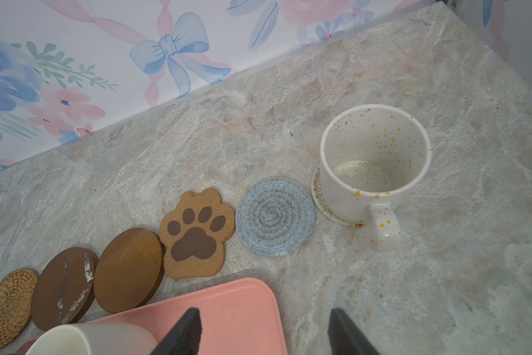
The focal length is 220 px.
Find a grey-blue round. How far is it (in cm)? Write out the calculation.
Position in the image: (275, 215)
Opposite edges: (247, 248), (302, 187)
Span in the image = sqrt((302 - 247)^2 + (248 - 187)^2) = 82 px
Actual span ≈ 10.4 cm
Depth = focal length * actual span / span in the image = 220 * 10.4 / 82 = 27.9 cm
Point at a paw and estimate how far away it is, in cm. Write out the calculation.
Position in the image: (197, 228)
Opposite edges: (194, 192), (201, 276)
Span in the image = sqrt((201 - 194)^2 + (276 - 192)^2) = 84 px
Actual span ≈ 11.7 cm
Depth = focal length * actual span / span in the image = 220 * 11.7 / 84 = 30.6 cm
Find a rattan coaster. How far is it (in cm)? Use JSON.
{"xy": [6, 310], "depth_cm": 34.0}
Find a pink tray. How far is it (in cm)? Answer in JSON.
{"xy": [242, 350], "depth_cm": 24.3}
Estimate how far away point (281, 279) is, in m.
0.266
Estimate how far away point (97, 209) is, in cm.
38.2
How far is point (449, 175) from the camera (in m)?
0.265
